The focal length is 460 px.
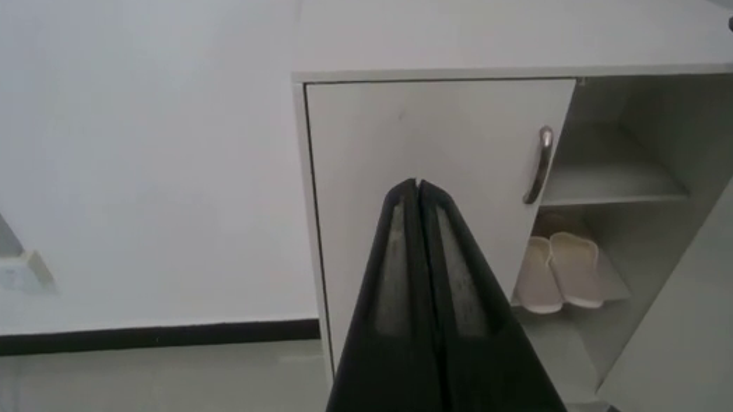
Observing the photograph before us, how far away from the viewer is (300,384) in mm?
912

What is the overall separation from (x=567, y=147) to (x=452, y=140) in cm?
32.3

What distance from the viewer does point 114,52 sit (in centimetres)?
59.0

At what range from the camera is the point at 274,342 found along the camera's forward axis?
0.98m

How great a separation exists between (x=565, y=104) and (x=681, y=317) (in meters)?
0.39

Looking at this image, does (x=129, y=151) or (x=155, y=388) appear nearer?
(x=129, y=151)

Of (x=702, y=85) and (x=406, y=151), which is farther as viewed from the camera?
(x=702, y=85)

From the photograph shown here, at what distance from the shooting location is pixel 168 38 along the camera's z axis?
1.916 ft

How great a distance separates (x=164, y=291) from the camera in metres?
0.88

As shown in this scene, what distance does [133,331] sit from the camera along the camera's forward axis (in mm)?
933

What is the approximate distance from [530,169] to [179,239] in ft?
2.00

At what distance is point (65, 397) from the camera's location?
899 mm

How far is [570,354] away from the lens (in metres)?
0.82

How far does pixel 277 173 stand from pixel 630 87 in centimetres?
54.8

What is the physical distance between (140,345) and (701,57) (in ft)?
3.42

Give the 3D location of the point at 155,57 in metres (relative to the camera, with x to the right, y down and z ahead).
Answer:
(-0.271, -0.191, 0.598)

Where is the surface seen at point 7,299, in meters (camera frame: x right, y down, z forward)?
(-0.669, 0.175, 0.864)

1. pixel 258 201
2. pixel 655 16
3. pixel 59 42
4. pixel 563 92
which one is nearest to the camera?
pixel 563 92

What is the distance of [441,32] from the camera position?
41.6cm

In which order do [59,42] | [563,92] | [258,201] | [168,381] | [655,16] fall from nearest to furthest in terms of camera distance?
[563,92] < [655,16] < [59,42] < [258,201] < [168,381]

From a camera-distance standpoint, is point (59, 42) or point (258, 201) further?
point (258, 201)

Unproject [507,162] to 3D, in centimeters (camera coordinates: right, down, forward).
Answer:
(12.9, -4.0, 41.5)

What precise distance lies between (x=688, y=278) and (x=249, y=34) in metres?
0.63
